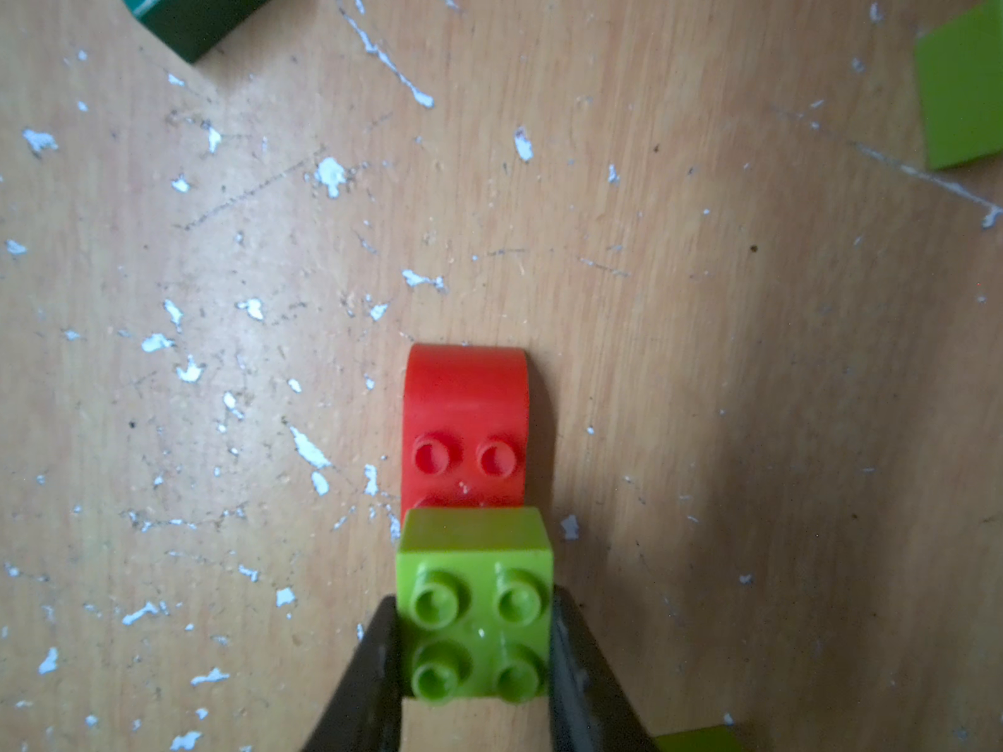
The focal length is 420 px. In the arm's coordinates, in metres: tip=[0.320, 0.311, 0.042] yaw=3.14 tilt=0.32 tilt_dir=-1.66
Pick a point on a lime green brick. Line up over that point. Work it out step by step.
Lime green brick: at (475, 624)
Spot straight below the gripper: (463, 616)
Gap right in the picture: about 0.002 m
Gap up in the picture: about 0.006 m
Picture right, in the arm's axes = (cos(yaw), sin(yaw)) = (cos(3.14), sin(3.14)) = (-1.000, 0.002)
Picture up, in the arm's axes = (-sin(yaw), cos(yaw)) = (-0.002, -1.000)
Move = gap right * picture right + gap up * picture up = 0.002 * (-1.000, 0.002) + 0.006 * (-0.002, -1.000) = (-0.002, -0.006) m
Target = tip + move = (0.320, 0.311) + (-0.002, -0.006) = (0.318, 0.305) m
Distance to move = sqrt((-0.002)^2 + (-0.006)^2) = 0.006 m
Lined up to begin with (within 0.02 m)? 0.006 < 0.02, so yes
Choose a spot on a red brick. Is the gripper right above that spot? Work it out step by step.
Red brick: at (464, 420)
Spot straight below the gripper: (463, 616)
Gap right in the picture: about 0.000 m
Gap up in the picture: about 0.038 m
Picture right, in the arm's axes = (cos(yaw), sin(yaw)) = (cos(3.14), sin(3.14)) = (-1.000, 0.002)
Picture up, in the arm's axes = (-sin(yaw), cos(yaw)) = (-0.002, -1.000)
Move = gap right * picture right + gap up * picture up = 0.000 * (-1.000, 0.002) + 0.038 * (-0.002, -1.000) = (0.000, -0.038) m
Target = tip + move = (0.320, 0.311) + (0.000, -0.038) = (0.320, 0.273) m
Distance to move = sqrt(0.000^2 + (-0.038)^2) = 0.038 m
Lined up (within 0.02 m)? 0.038 >= 0.02, so no
